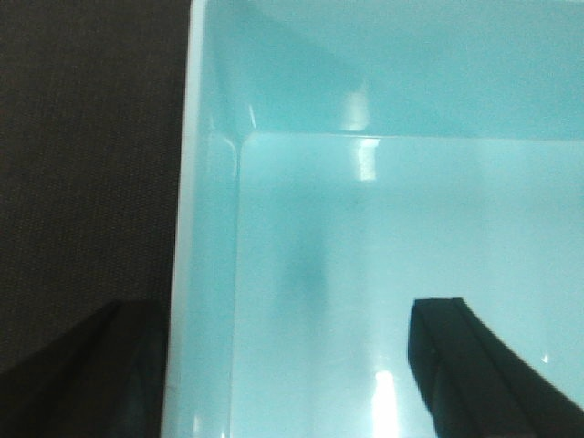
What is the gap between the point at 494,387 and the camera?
75 millimetres

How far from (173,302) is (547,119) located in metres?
0.202

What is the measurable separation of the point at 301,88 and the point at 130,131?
0.089m

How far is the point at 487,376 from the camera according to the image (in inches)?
3.05

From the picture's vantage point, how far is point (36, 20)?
0.241 metres

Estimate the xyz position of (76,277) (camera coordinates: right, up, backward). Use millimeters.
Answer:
(-91, -35, -204)

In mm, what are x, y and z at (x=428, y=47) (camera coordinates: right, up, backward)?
(57, 58, -174)

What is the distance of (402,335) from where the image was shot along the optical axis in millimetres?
210

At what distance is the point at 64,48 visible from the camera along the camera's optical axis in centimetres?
23.7

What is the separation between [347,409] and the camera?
0.663 ft

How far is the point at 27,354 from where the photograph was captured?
0.192m

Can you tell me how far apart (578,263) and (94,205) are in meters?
0.235

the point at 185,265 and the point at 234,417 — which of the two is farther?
the point at 234,417

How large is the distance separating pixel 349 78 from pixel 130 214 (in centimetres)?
11.7

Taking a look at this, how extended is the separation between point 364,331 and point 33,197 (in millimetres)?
167

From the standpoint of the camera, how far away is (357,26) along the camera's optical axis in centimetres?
16.3

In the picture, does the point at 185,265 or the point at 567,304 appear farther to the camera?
the point at 567,304

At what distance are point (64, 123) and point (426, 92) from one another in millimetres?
173

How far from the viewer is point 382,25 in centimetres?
16.2

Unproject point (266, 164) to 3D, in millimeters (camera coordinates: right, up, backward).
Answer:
(-7, 17, -226)
